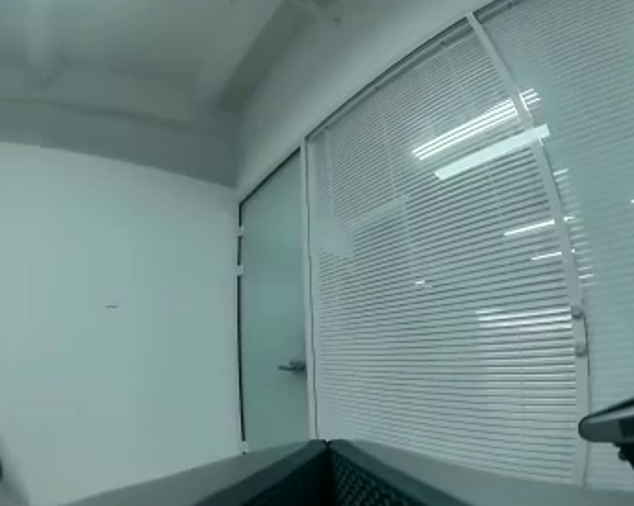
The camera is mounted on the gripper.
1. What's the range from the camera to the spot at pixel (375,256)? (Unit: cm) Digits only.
114
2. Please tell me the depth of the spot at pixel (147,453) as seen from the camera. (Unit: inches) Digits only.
55
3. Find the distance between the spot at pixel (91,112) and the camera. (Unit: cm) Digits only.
172
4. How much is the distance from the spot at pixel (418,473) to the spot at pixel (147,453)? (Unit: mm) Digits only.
2148
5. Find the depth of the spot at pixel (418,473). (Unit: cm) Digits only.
7
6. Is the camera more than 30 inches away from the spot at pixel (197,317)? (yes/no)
yes
